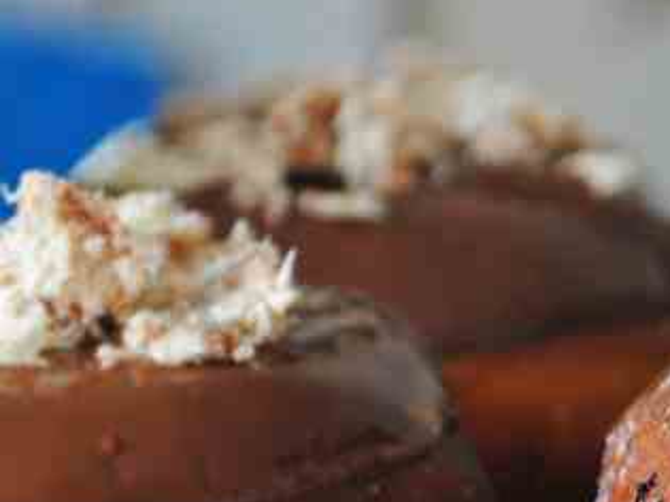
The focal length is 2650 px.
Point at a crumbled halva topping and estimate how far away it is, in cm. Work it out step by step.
Position in the image: (362, 143)
Edges: (77, 169), (622, 152)
Size in the image = sqrt((622 - 77)**2 + (169 - 152)**2) = 545 px
True size ~ 7.8 cm
Distance from the camera = focal length * true size / size in the image = 2650 * 7.8 / 545 = 37.9 cm
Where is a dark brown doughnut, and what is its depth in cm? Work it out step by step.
Position in the image: (520, 320)
Edges: (209, 192), (622, 409)
Size in the image = sqrt((622 - 209)**2 + (409 - 192)**2) = 467 px
True size ~ 6.2 cm
Distance from the camera = focal length * true size / size in the image = 2650 * 6.2 / 467 = 35.2 cm
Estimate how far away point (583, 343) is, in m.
0.35
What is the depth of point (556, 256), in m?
0.36
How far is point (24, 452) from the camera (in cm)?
28.4
